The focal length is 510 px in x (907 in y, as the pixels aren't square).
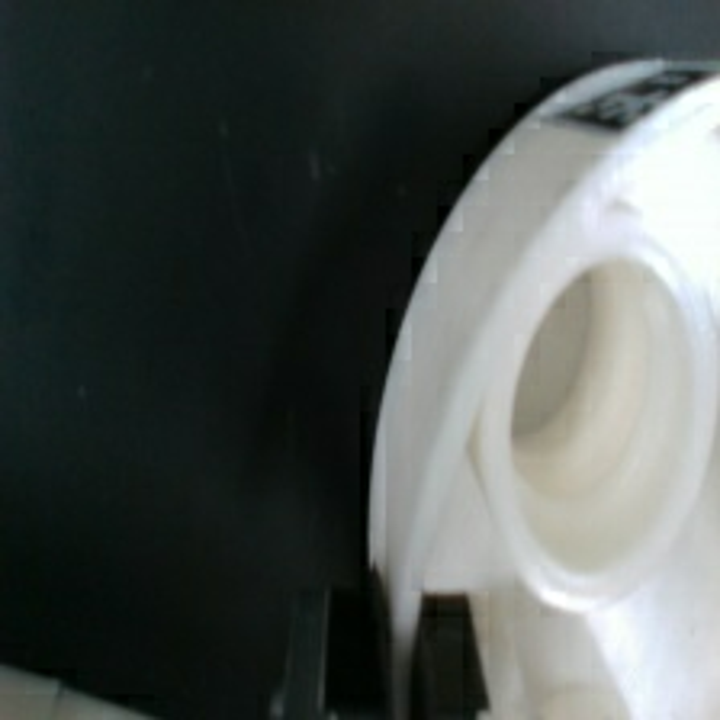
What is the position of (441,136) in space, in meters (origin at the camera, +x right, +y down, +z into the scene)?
(0.013, -0.021, 0.088)

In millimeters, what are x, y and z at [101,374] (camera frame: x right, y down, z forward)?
(-44, 2, 85)

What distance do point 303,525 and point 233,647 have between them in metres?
0.019

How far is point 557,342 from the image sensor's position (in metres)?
0.113

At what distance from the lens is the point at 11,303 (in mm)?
81

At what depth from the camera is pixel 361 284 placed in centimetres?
9.0

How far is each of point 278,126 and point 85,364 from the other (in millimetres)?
39

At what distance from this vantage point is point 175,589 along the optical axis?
9.4 cm

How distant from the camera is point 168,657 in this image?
3.76 inches

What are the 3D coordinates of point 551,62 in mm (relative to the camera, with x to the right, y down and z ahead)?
(33, -29, 90)

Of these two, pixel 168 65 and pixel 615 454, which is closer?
pixel 168 65

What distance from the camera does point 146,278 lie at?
0.084 m

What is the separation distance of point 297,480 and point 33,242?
0.048 meters

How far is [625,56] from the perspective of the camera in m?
0.092

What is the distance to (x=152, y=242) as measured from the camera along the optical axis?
0.083 metres

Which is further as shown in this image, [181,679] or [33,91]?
[181,679]

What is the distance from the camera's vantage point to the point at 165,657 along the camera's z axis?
9.5 cm

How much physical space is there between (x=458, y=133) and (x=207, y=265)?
45mm

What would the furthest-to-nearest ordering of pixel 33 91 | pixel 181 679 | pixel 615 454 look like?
pixel 615 454, pixel 181 679, pixel 33 91

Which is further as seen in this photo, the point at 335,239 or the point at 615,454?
the point at 615,454

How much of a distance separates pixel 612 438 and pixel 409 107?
6.8 centimetres

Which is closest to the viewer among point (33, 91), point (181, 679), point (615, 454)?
point (33, 91)
